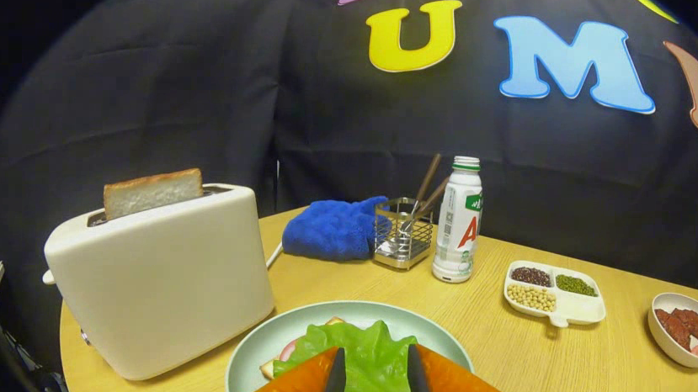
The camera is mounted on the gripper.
(1) Find the depth of the browned slice at pixel column 152, row 192. I need it in centimetres. Digits only.
Solution: 21.8
(2) Who is nearer to the camera, the surface at column 528, row 166 or the white toaster at pixel column 162, row 289?
Solution: white toaster at pixel column 162, row 289
(3) Does the camera see the surface at column 577, row 107 from a shorter distance than the surface at column 453, row 76?
Solution: yes
(4) How far does the camera sit from the surface at column 349, row 212 (centimetres)? Digits only.
Solution: 50.3
(5) Is the surface at column 153, row 219 more remote from the camera than the surface at column 592, row 283?
Solution: no
(6) Taking depth into account, what's the distance between the white toaster at pixel column 162, row 289 and the browned slice at pixel column 152, row 192 (centimetres)? Digits only.
Solution: 10.7
(7) dist the surface at column 436, row 337 to the surface at column 153, row 219 (centimetres)? Digits only.
Solution: 26.8
